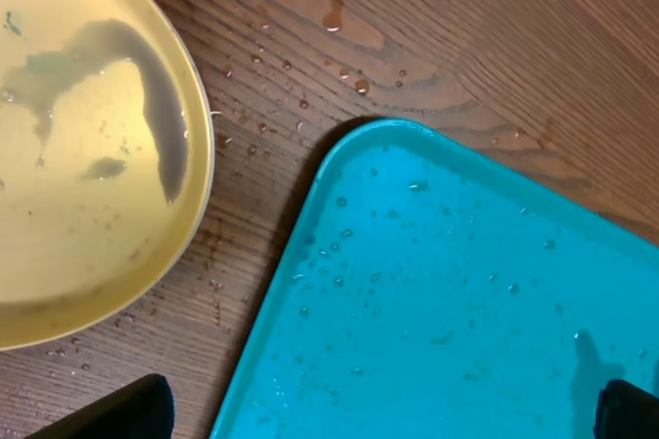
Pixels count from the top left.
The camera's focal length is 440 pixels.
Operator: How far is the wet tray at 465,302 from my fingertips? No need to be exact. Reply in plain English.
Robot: Roughly 219 millimeters.
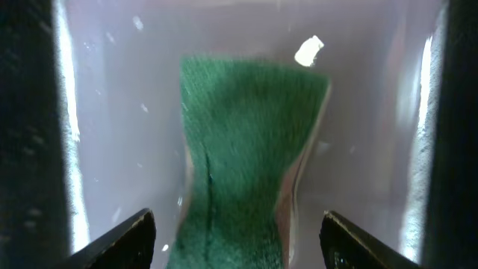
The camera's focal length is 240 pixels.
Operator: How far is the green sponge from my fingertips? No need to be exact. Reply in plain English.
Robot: Roughly 48 millimeters.
